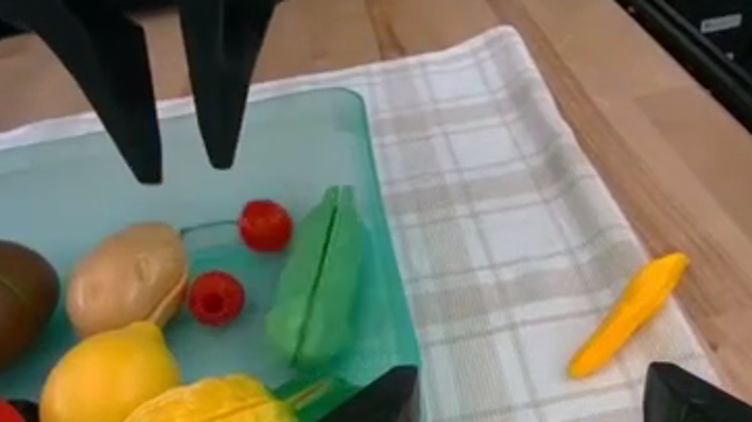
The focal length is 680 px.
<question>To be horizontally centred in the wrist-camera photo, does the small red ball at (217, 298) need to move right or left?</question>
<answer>right</answer>
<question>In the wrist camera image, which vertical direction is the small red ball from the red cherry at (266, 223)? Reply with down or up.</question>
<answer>down</answer>
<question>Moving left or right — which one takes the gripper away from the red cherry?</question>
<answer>right</answer>
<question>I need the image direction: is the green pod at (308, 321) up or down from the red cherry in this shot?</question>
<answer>down</answer>
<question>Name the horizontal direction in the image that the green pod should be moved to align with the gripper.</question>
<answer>right</answer>
